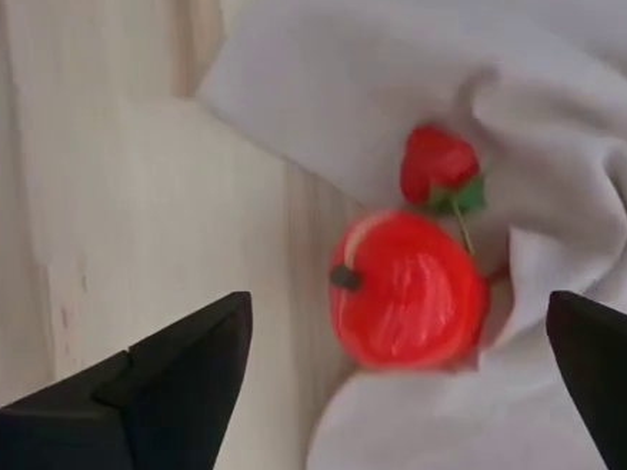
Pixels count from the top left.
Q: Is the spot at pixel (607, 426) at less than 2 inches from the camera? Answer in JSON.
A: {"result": false}
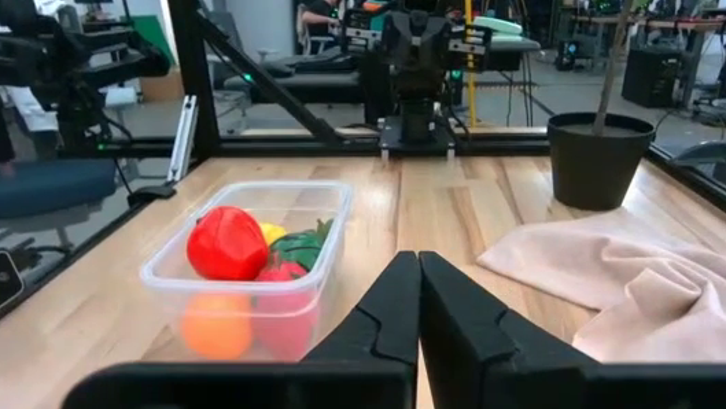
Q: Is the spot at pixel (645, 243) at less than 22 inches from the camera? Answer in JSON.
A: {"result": true}
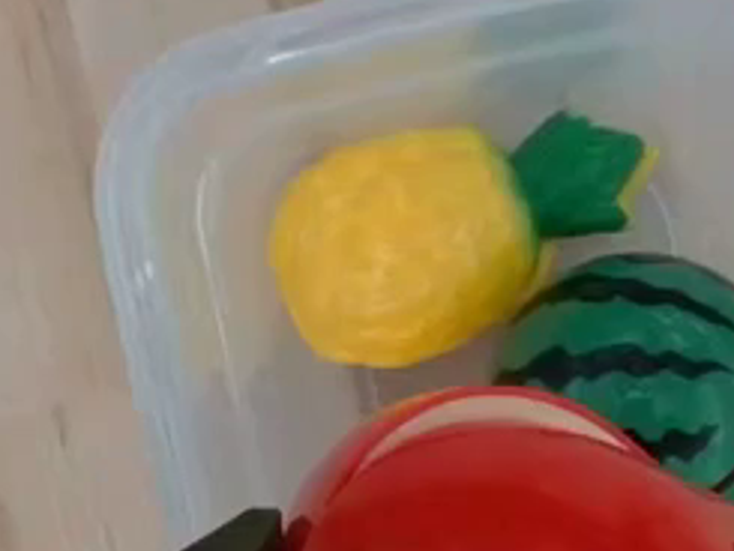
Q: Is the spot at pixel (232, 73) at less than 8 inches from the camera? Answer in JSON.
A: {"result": true}
